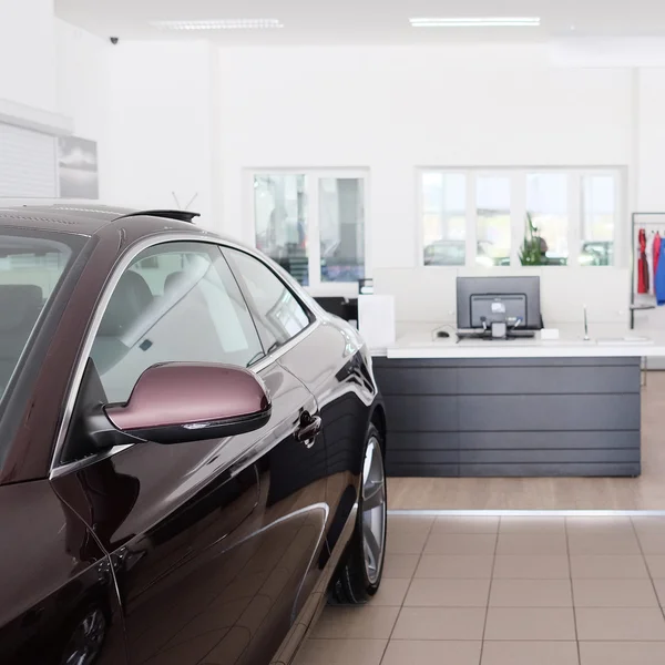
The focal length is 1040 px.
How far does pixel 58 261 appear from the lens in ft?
4.79

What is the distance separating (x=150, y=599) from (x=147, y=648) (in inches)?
2.2

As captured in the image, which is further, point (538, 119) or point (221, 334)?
point (538, 119)

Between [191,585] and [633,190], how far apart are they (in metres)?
9.61

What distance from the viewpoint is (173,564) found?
1.29m

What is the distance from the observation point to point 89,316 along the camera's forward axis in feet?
4.37

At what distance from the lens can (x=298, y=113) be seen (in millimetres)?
10367

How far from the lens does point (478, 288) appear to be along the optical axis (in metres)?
6.01

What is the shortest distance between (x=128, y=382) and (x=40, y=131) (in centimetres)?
555

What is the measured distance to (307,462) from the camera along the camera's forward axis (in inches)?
78.1

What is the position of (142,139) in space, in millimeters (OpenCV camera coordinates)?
(-1857, -1889, 10125)

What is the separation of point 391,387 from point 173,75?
5.99 metres

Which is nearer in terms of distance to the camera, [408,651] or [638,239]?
[408,651]

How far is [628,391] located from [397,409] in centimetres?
115

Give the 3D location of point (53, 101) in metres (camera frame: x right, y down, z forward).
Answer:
(-1.84, -1.52, 6.84)

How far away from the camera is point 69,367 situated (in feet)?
4.12

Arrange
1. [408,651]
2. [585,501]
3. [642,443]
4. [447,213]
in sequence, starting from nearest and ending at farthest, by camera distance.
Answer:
1. [408,651]
2. [585,501]
3. [642,443]
4. [447,213]

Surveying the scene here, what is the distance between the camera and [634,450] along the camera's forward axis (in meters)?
5.14

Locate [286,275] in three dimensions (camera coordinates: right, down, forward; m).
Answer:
(-0.11, -0.14, 2.54)

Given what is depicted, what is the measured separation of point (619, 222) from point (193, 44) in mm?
4604

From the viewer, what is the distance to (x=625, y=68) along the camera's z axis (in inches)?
390

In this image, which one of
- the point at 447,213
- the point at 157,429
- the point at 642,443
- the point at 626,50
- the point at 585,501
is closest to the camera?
the point at 157,429
